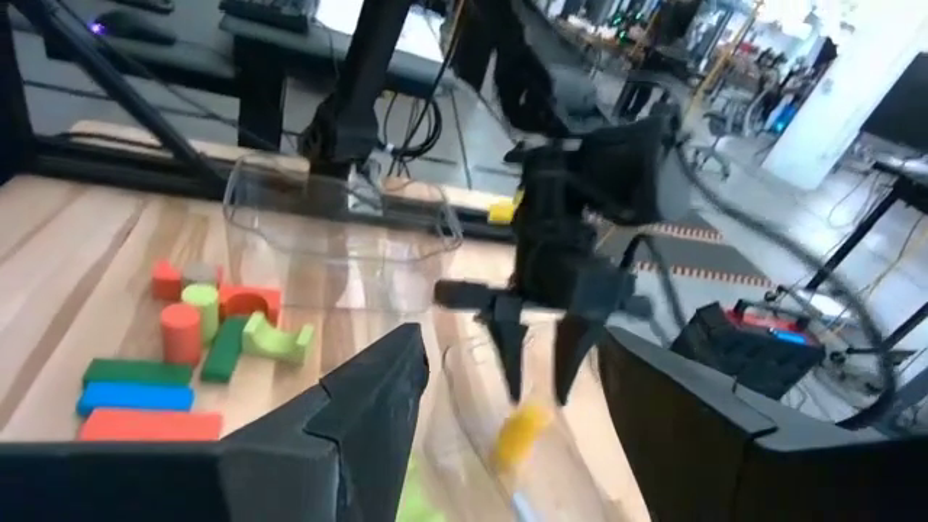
How would the gripper need to translate, in its own coordinates, for its tips to touch the yellow block near (519, 432)?
(1) 0.032 meters left / 0.244 meters up / 0.255 meters forward (2) 0.032 meters right / 0.244 meters up / 0.255 meters forward (3) 0.032 meters left / 0.244 meters down / 0.255 meters forward (4) 0.032 meters right / 0.244 meters down / 0.255 meters forward
4
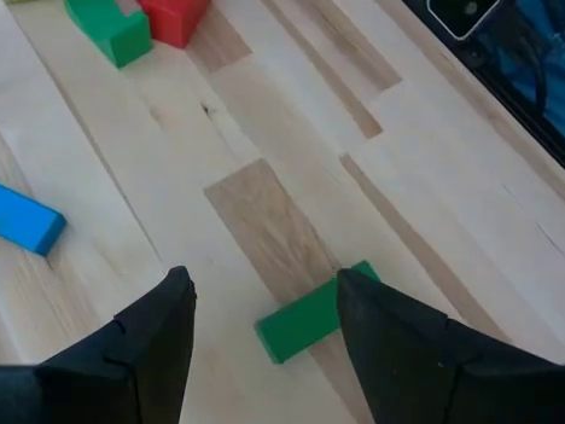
How would the gripper need to translate, in its own coordinates, for its tips to touch the green bar near (318, 317)?
(1) 0.037 meters right / 0.064 meters down / 0.083 meters forward (2) 0.037 meters left / 0.064 meters up / 0.083 meters forward (3) 0.037 meters right / 0.064 meters up / 0.083 meters forward (4) 0.037 meters left / 0.064 meters down / 0.083 meters forward
1
